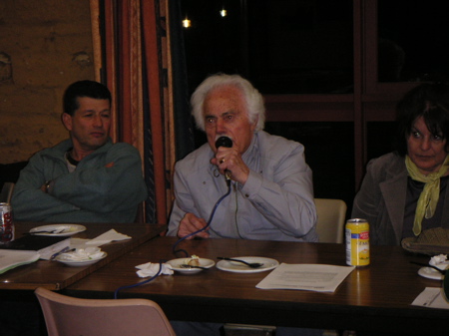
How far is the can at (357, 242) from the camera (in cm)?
386.4
